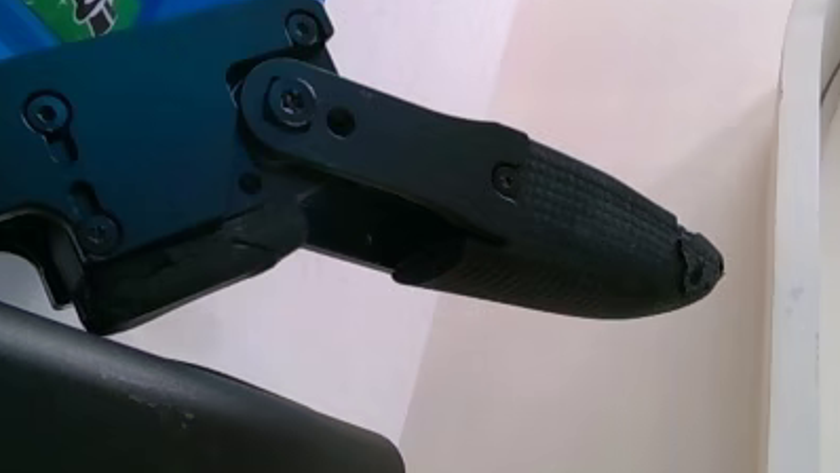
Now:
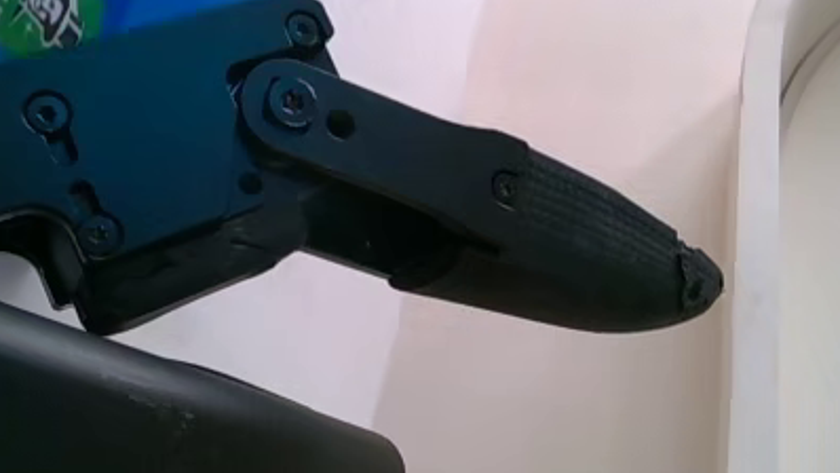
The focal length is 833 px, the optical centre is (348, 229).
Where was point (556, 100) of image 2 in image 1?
[591, 98]
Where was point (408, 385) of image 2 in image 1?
[443, 383]
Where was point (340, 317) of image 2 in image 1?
[373, 307]
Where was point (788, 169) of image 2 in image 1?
[830, 166]
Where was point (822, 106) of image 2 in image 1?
out of view
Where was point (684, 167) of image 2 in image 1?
[723, 165]
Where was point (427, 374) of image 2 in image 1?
[462, 372]
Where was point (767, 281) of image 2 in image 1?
[807, 277]
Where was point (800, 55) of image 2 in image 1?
out of view
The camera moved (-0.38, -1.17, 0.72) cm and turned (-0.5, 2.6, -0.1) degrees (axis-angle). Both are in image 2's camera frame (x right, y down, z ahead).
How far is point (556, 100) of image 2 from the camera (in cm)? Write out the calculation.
Match in image 1: (591, 98)
Lens distortion: small
Corrected for the turn = (591, 98) rotated by (0.5, -2.6, 0.1) degrees = (551, 93)
Disparity in y = 93 - 100 = -7 px, too small to triangulate
Estimated depth ≈ 113.6 cm
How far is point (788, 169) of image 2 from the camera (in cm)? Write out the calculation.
Match in image 1: (830, 166)
Lens distortion: small
Corrected for the turn = (830, 166) rotated by (0.5, -2.6, 0.1) degrees = (781, 161)
Disparity in y = 161 - 169 = -8 px, too small to triangulate
Estimated depth ≈ 104.4 cm
